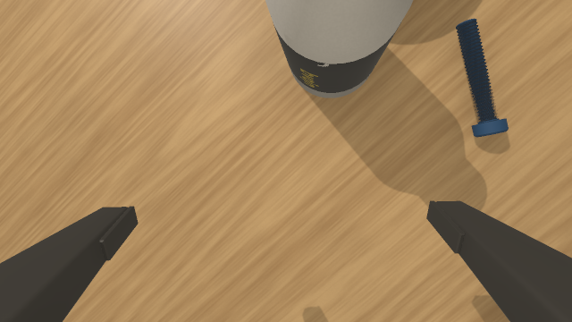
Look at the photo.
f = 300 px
* **gripper move toward the bottle:** right by 1.7 centimetres; up by 4.7 centimetres; forward by 2.4 centimetres
* **the bolt camera distance:** 15.4 centimetres
* **L/R offset from the fingertips to the spot at (439,16):** right by 8.8 centimetres
* **the bolt lateral offset relative to the gripper:** right by 10.3 centimetres
* **claw tip to the spot at (168,297) distance:** 14.4 centimetres
